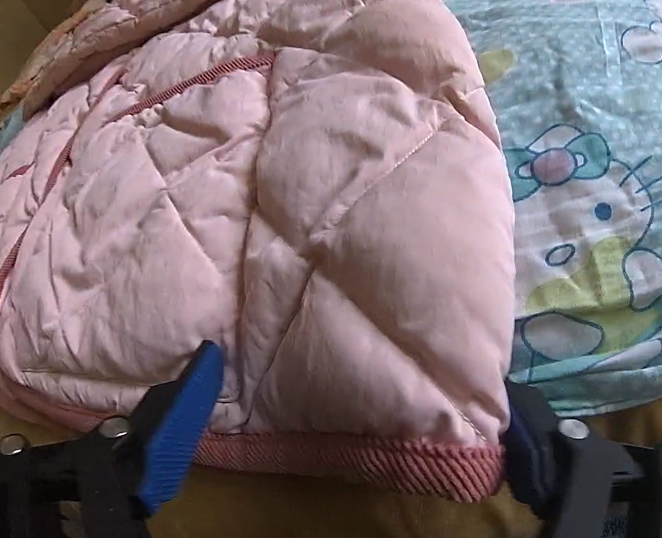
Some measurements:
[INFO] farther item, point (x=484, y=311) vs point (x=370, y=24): Point (x=370, y=24).
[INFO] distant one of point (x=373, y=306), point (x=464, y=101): Point (x=464, y=101).
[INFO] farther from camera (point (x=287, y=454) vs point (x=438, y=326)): Point (x=287, y=454).
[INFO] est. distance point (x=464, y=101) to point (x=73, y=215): 190 millimetres.
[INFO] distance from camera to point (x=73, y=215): 171 millimetres.
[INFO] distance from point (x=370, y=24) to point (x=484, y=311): 135 millimetres.
